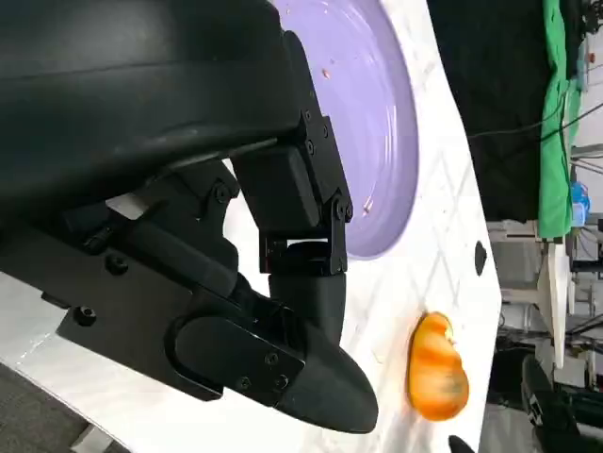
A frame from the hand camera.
Looking at the spot at pixel (353, 241) and the bread roll at (438, 371), the one further back is the bread roll at (438, 371).
The z-distance from the camera to the spot at pixel (243, 231) is 8 inches.
Looking through the camera, the spot at pixel (418, 341) is about 15 inches away.
The distance from the spot at pixel (245, 248) to the bread roll at (438, 371) is 10 inches.
Along the camera's viewing axis, the spot at pixel (448, 335) is 16 inches out.
The spot at pixel (245, 248) is at a depth of 8 inches.
